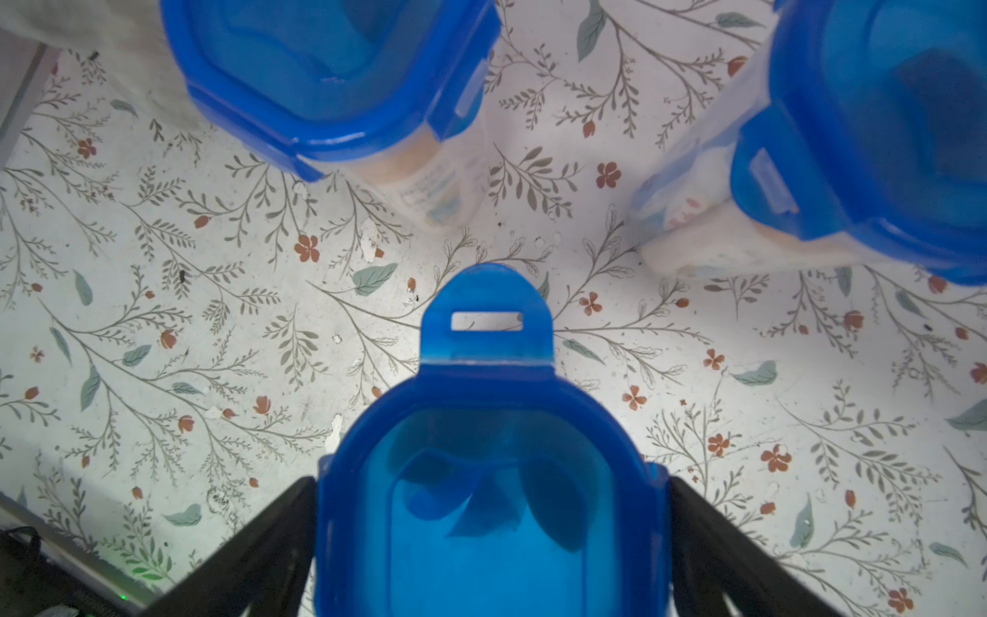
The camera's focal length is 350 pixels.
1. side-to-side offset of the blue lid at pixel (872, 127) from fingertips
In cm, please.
8.7 centimetres to the right
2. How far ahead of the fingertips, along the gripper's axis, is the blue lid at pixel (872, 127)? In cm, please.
2.6 centimetres
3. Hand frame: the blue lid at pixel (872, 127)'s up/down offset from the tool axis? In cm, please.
8.6 centimetres up
